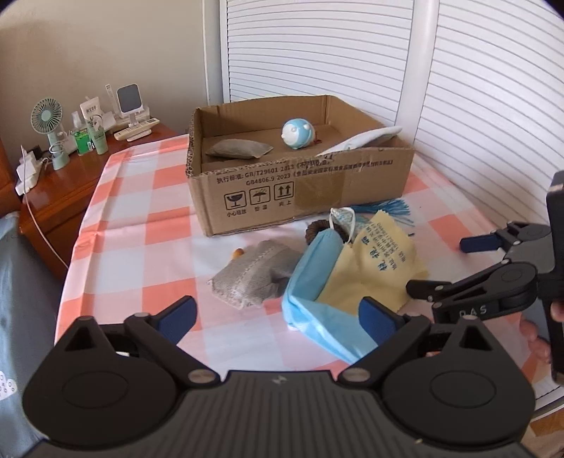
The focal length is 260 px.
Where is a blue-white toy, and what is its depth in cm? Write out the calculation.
Pixel: (298, 133)
Edge pixels: (281, 137), (314, 128)
Size in pixels = sqrt((314 - 281)**2 + (137 - 128)**2) = 34 px
Real size ~ 5.0 cm
Distance = focal length * real size / size in pixels = 260 * 5.0 / 34 = 38.2 cm
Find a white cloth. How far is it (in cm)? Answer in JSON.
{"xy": [363, 141], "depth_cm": 25.1}
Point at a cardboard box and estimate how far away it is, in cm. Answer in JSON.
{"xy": [282, 183], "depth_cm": 24.9}
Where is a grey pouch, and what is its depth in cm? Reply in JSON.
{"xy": [238, 148], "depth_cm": 34.4}
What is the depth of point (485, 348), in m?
0.063
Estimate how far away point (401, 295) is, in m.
0.218
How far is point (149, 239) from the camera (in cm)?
27.1
